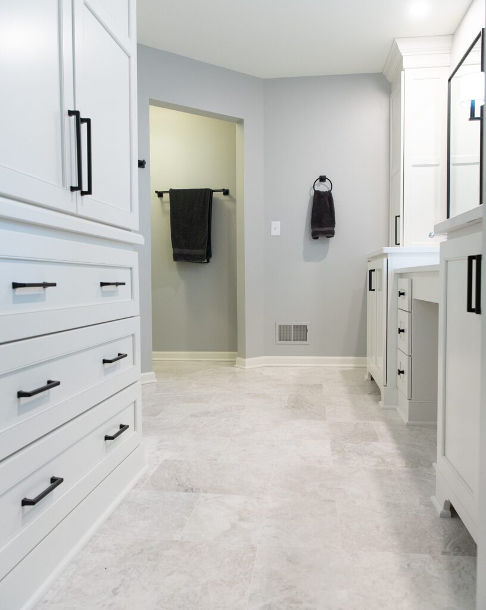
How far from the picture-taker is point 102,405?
1402 mm

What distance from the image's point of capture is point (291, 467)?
1.82 m

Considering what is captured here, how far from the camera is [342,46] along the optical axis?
334cm

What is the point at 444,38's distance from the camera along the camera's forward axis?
10.5 ft

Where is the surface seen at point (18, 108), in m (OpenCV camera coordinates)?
(-0.47, -0.41, 1.00)

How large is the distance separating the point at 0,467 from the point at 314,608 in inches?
28.4

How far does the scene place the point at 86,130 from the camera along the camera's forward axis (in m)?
1.29

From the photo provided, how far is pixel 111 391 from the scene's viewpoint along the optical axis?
1.47 m

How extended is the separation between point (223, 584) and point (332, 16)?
315 centimetres

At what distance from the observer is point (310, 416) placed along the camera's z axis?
2.51 meters

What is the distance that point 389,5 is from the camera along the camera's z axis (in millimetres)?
2852

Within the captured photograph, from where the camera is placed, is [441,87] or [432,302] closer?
[432,302]

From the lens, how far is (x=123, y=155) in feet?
5.24

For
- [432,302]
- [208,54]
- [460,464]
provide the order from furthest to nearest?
[208,54] > [432,302] > [460,464]

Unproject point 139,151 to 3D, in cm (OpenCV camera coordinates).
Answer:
(-71, -106, 325)

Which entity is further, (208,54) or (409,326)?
(208,54)

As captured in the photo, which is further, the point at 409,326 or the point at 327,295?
the point at 327,295

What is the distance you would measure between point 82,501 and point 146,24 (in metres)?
2.93

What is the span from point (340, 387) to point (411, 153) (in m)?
1.72

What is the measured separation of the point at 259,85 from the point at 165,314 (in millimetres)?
2078

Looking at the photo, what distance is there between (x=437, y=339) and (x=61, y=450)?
71.8 inches

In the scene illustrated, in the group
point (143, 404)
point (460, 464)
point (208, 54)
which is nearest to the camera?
point (460, 464)

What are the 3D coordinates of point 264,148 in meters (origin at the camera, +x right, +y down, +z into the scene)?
(0.18, -1.29, 3.91)
